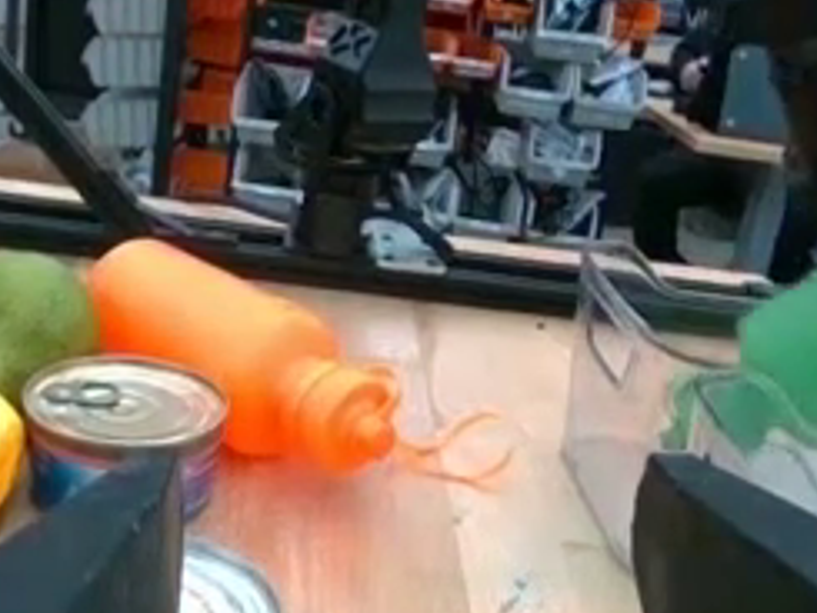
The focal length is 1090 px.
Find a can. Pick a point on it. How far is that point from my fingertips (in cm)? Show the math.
Where the fingertips would meet: at (403, 497), depth ~ 10.9 cm
Can: at (111, 408), depth ~ 44.3 cm
Forward = object depth - fingertip depth = 44.3 - 10.9 = 33.4 cm
Right of the fingertips ~ -8.6 cm
Down from the fingertips ~ 2.0 cm
Distance = sqrt(forward**2 + right**2 + down**2) = sqrt(33.4**2 + (-8.6)**2 + 2.0**2) = 34.5 cm
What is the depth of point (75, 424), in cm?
42.8
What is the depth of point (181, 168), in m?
2.92
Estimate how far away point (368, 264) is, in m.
0.76
